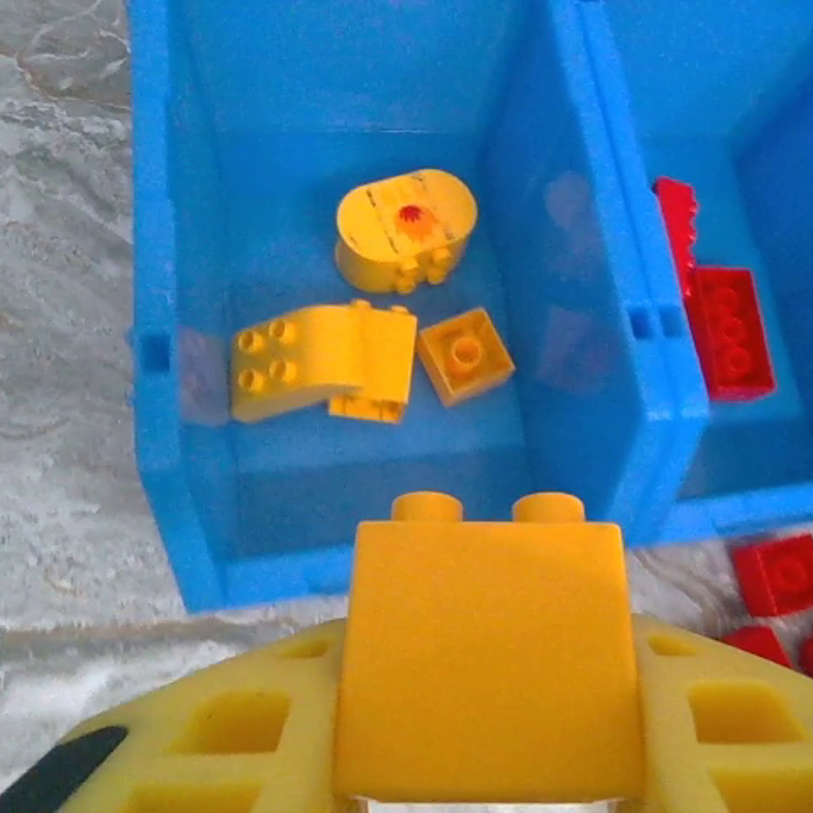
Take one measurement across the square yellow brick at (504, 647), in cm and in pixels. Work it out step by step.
True size ~ 3.1 cm
Edges: (346, 647), (632, 647)
Size in the image = 632 - 346 = 286 px
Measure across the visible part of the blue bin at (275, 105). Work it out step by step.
True size ~ 15.1 cm
Edges: (137, 305), (650, 292)
Size in the image = sqrt((650 - 137)**2 + (305 - 292)**2) = 513 px
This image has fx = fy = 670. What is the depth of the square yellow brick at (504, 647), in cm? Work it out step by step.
Depth = focal length * true size / size in the image = 670 * 3.1 / 286 = 7.3 cm
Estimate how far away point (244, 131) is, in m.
0.316
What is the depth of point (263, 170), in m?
0.316
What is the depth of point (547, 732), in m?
0.068
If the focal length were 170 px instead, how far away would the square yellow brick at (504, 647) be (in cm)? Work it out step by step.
Depth = focal length * true size / size in the image = 170 * 3.1 / 286 = 1.8 cm
